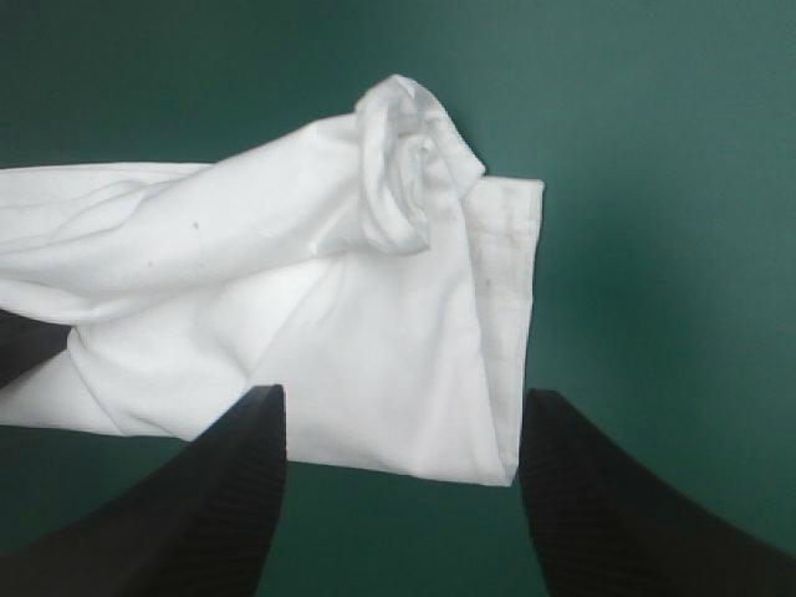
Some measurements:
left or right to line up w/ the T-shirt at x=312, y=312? Left
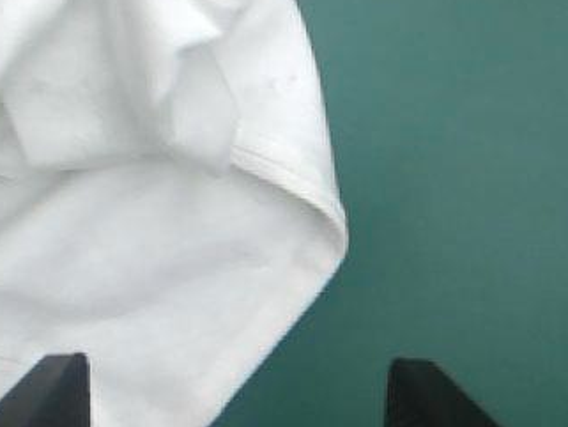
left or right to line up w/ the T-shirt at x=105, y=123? Left
